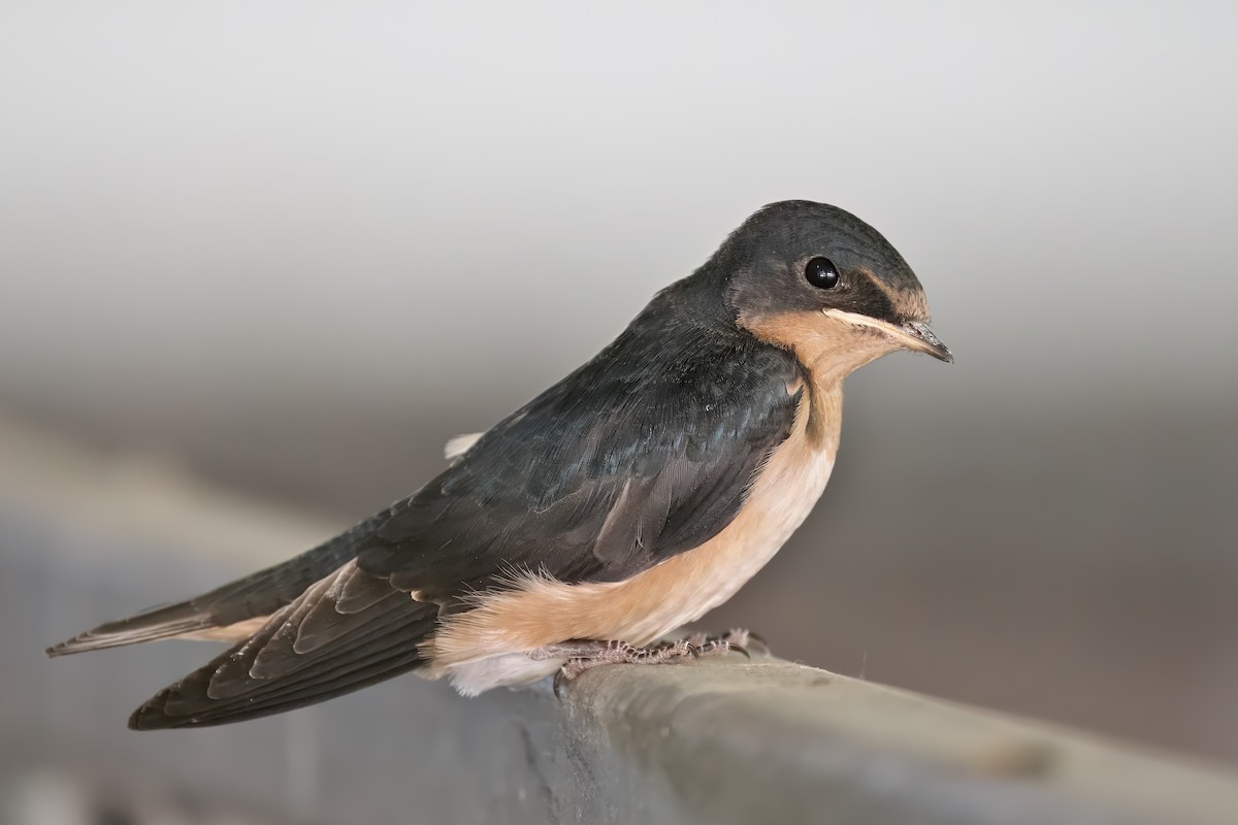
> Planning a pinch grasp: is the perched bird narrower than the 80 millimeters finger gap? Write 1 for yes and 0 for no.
1
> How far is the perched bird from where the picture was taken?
307 millimeters, roughly.
